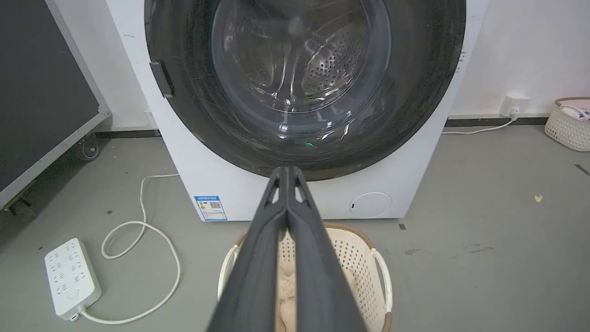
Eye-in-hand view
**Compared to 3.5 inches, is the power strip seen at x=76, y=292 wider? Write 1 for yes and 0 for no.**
1

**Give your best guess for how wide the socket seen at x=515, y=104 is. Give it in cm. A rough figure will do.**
10 centimetres

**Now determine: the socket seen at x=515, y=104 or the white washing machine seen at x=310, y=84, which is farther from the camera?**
the socket

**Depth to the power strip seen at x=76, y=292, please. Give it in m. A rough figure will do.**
0.53 metres

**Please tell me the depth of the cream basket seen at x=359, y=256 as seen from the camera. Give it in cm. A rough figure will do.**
49 centimetres

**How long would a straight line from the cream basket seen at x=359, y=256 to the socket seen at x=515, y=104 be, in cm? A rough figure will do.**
104 centimetres

